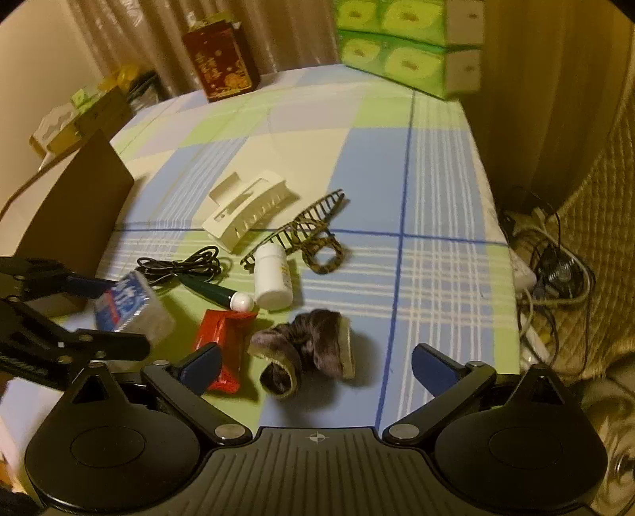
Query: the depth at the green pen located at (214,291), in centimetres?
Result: 23 cm
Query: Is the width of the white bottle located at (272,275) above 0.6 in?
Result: yes
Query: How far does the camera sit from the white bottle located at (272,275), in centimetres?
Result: 21 cm
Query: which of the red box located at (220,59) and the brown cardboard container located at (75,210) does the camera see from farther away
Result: the red box
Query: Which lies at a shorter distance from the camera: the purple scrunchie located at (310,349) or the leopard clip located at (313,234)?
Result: the purple scrunchie
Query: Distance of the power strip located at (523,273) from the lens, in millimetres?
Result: 457 mm
